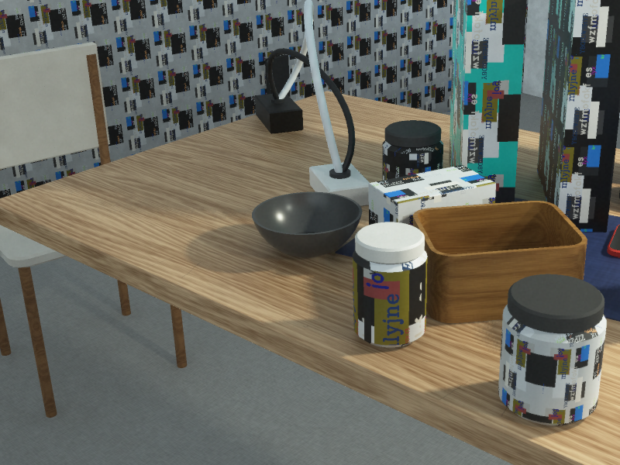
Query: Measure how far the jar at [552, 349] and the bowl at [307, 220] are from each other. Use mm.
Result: It's about 428 mm.
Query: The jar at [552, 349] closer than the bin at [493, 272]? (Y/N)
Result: Y
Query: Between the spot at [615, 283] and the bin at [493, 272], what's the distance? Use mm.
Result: Best guess: 160 mm.
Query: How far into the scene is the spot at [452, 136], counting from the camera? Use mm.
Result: 1157 mm.
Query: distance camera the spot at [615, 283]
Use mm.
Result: Close to 884 mm.
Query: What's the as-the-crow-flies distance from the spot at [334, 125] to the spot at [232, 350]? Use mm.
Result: Around 1289 mm.
